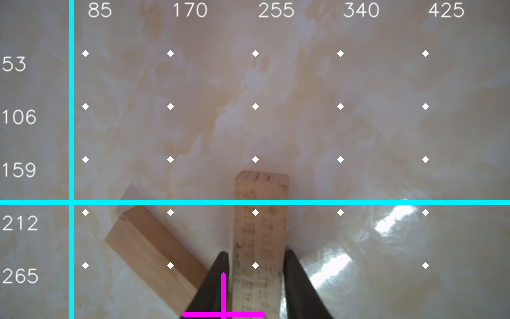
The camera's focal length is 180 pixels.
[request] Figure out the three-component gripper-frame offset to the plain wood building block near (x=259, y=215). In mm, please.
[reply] right 2 mm; up 32 mm; back 2 mm
